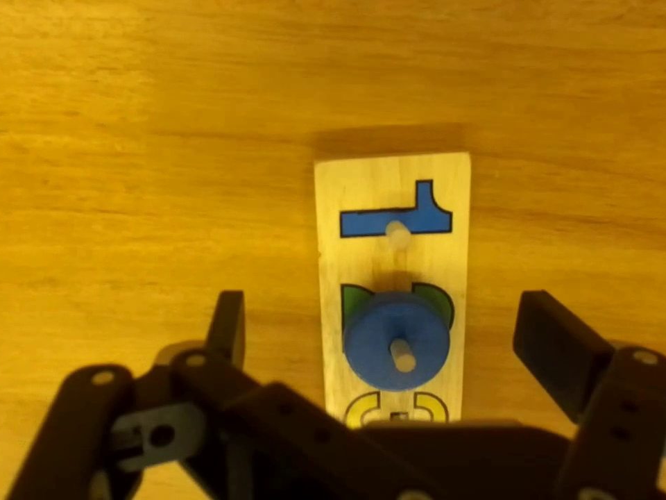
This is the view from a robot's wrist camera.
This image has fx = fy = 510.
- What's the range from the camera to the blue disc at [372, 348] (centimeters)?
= 18.9
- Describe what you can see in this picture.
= A pale wooden board with painted numbers and pegs lies on a wooden surface, with a blue disc on one of its pegs and dark gripper fingers in the foreground.
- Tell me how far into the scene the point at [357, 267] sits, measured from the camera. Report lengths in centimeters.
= 19.2
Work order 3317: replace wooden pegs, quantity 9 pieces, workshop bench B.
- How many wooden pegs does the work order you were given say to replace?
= The work order says to replace 9 pieces.
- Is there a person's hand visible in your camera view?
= No, there is no person's hand in view.
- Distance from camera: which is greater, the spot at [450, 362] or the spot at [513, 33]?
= spot at [450, 362]
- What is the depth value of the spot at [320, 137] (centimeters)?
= 18.3
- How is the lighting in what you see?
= The lighting is warm and yellowish, and it gets dimmer toward the edges.
